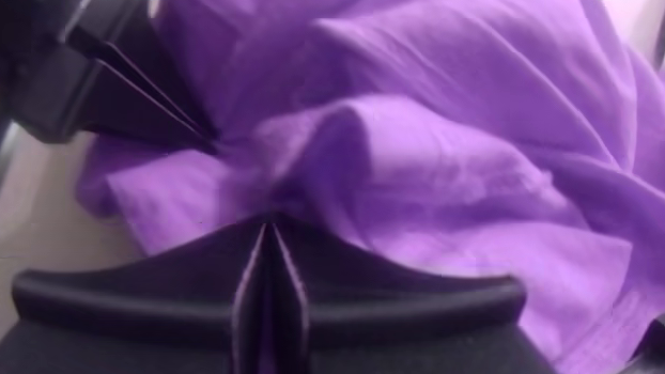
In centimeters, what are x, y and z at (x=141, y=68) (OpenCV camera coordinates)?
(-7.4, -4.5, 12.4)

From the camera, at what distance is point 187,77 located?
0.457ft

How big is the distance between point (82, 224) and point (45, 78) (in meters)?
0.138

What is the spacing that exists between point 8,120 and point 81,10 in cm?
5.0

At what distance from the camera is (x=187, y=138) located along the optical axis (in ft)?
0.462

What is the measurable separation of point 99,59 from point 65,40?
0.017 metres

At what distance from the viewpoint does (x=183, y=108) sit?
0.139m

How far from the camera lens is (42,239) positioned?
0.206m

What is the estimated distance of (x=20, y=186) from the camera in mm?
217

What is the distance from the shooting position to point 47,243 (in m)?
0.205

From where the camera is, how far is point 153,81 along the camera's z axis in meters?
0.129

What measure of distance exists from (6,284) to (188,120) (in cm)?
26.0

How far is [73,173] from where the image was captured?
0.662 ft

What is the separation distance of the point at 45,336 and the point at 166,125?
116 mm

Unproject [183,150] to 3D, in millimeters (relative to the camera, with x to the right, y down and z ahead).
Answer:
(-61, -14, 143)

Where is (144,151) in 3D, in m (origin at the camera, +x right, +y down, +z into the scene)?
(-0.078, -0.013, 0.138)

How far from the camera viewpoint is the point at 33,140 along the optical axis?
216 mm
